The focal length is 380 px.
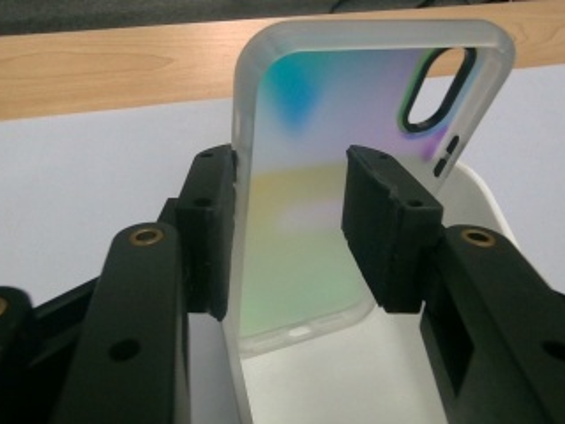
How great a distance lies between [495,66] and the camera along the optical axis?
0.106 meters

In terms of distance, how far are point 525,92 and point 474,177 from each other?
218 millimetres

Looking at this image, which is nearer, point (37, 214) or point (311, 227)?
point (311, 227)

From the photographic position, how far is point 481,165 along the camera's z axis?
0.860 ft

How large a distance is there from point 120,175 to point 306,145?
0.142m

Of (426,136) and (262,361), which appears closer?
(426,136)

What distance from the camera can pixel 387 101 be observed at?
11.4cm

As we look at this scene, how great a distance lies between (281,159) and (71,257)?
5.42 inches

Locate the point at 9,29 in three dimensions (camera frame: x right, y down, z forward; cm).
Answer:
(-79.4, -53.3, 107.2)

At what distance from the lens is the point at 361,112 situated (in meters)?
0.110

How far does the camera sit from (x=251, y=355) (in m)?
0.185

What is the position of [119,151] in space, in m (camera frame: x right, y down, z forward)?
(-0.097, -0.036, 0.223)

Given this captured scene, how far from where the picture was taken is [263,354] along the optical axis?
18.7cm

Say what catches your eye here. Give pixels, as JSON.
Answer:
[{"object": "see-through rainbow phone case", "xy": [315, 177]}]

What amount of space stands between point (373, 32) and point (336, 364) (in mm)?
152

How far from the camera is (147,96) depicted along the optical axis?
0.272 metres

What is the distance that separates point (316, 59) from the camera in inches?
3.90

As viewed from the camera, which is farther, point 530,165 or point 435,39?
point 530,165
